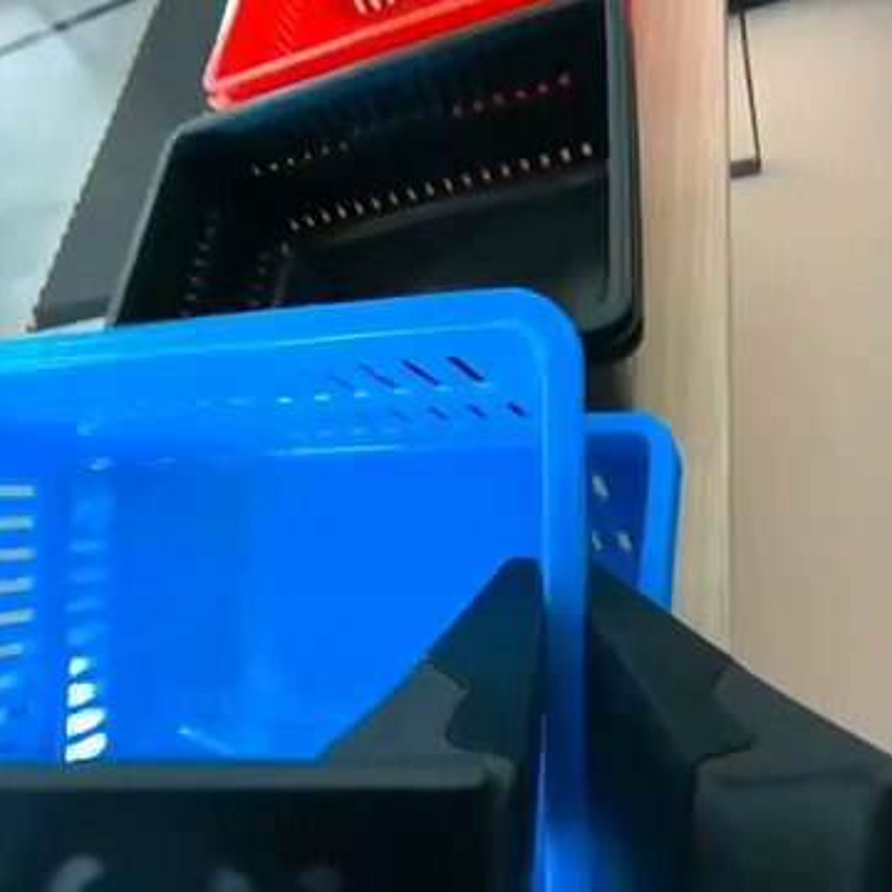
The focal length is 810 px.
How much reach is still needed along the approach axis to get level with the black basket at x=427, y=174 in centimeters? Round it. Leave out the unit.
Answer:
19
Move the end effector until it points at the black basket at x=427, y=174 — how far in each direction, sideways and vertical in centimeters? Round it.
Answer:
left by 3, then up by 5
